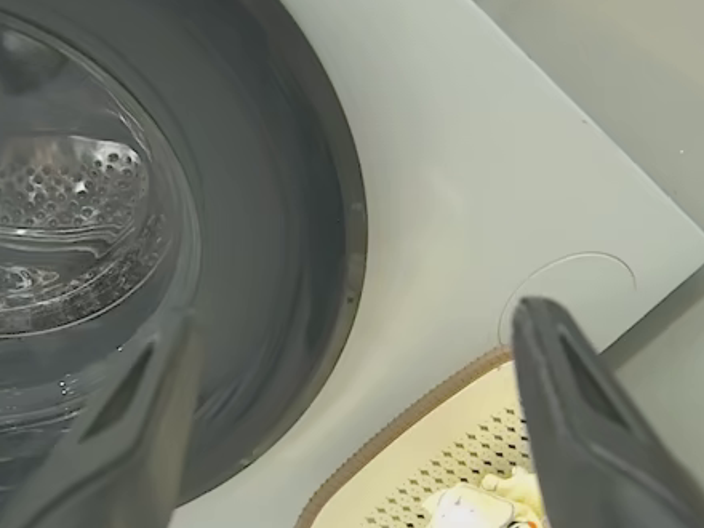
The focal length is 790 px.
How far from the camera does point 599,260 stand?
0.563 m

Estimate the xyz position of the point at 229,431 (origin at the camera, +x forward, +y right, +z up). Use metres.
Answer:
(0.534, -0.080, -0.111)

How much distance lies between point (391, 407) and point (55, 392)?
0.783 feet

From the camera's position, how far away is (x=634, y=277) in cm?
58.0

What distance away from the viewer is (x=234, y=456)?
549 millimetres

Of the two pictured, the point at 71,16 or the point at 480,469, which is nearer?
the point at 71,16

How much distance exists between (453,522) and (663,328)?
0.791ft

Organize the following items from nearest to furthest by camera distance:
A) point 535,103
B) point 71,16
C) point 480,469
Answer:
point 71,16 → point 535,103 → point 480,469

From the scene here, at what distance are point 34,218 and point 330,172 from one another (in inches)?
8.08

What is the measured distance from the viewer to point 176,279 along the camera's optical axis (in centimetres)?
52.6

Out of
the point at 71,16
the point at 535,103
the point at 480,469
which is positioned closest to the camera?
the point at 71,16

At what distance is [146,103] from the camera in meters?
0.421

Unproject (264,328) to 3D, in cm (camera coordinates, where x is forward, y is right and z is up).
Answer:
(49.4, -5.3, -4.0)

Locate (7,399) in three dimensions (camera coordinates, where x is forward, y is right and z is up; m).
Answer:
(0.551, -0.234, -0.093)

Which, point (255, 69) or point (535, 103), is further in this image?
point (535, 103)

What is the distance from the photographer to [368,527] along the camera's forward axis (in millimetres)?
623

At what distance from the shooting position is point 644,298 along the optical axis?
593 millimetres

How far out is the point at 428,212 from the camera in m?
0.510

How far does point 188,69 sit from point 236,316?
15.9 centimetres

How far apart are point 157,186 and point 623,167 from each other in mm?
300

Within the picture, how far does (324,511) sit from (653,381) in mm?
268

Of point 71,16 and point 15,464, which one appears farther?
point 15,464

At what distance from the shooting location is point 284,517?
0.649 metres
